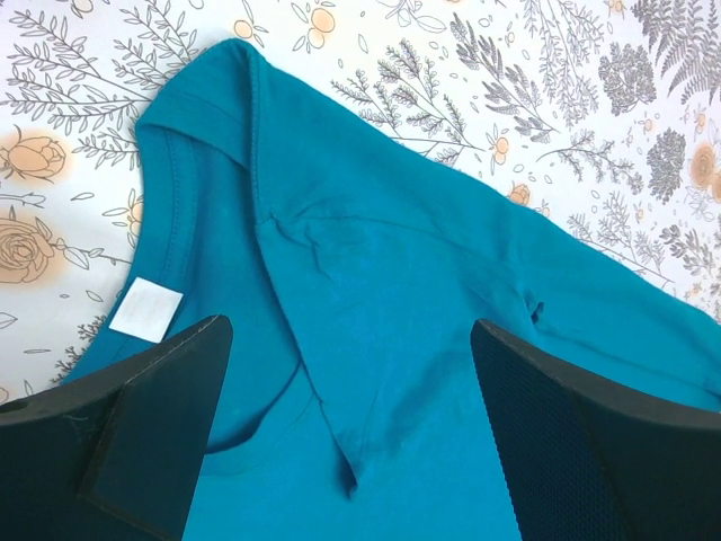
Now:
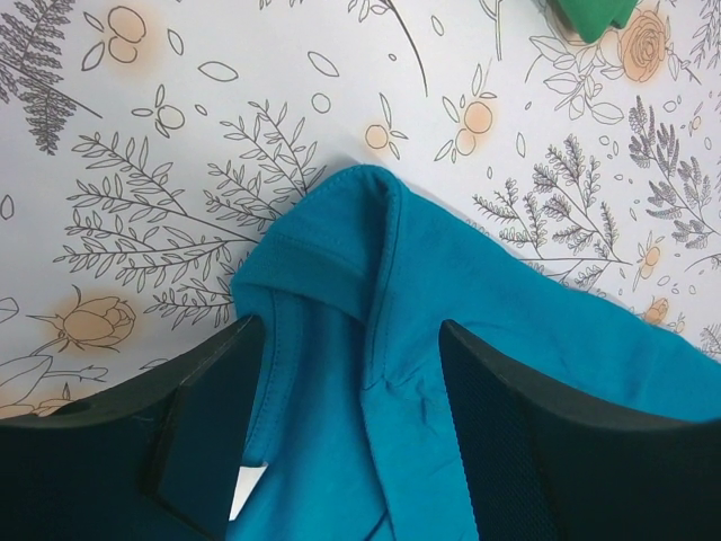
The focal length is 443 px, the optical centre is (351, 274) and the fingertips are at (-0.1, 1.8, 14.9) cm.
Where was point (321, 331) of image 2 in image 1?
[214, 172]
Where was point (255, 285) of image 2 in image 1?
[153, 126]
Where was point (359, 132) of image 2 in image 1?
[229, 25]
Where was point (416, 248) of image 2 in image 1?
[282, 108]
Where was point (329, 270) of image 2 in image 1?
[214, 119]
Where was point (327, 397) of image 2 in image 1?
[223, 226]
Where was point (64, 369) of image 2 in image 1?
[10, 193]
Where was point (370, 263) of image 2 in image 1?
[244, 117]
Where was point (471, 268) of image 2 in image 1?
[335, 133]
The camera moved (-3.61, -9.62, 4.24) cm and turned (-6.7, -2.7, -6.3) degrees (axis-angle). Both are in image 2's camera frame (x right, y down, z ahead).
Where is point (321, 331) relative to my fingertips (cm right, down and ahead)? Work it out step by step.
In image 1: (214, 172)
Lens distortion: small
Corrected for the turn = (214, 172) rotated by (6.7, 2.7, 6.3) degrees = (247, 104)
Shift in y = 104 - 331 = -227 px
Pixels from centre = 104 - 274 = -170 px
Depth = (focal length * move down - pixels from centre * move ahead) / shift = (443 * (-9.62) - (-170) * 4.24) / (-227) = (-4261.66 - (-720.8)) / (-227) = -3540.86 / (-227) = 15.6 cm
Right of the camera = (x - centre x) * depth / focal length = (321 - 351) * 15.6 / 443 = -1.1 cm
Down from the camera = (y - centre y) * depth / focal length = (331 - 274) * 15.6 / 443 = 2.0 cm
Offset = (right, down, depth) - fingertips = (-1.1, 2.0, 15.6) - (-0.1, 1.8, 14.9) = (-1.0, 0.2, 0.7) cm
Between the fingers? yes
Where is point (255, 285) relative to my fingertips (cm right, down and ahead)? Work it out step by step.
In image 1: (153, 126)
Lens distortion: small
Corrected for the turn = (153, 126) rotated by (6.7, 2.7, 6.3) degrees = (189, 49)
Shift in y = 49 - 285 = -236 px
Pixels from centre = 49 - 274 = -225 px
Depth = (focal length * move down - pixels from centre * move ahead) / shift = (443 * (-9.62) - (-225) * 4.24) / (-236) = (-4261.66 - (-954)) / (-236) = -3307.66 / (-236) = 14.0 cm
Right of the camera = (x - centre x) * depth / focal length = (255 - 351) * 14.0 / 443 = -3.0 cm
Down from the camera = (y - centre y) * depth / focal length = (285 - 274) * 14.0 / 443 = 0.3 cm
Offset = (right, down, depth) - fingertips = (-3.0, 0.3, 14.0) - (-0.1, 1.8, 14.9) = (-2.9, -1.5, -0.9) cm
Between the fingers? maybe
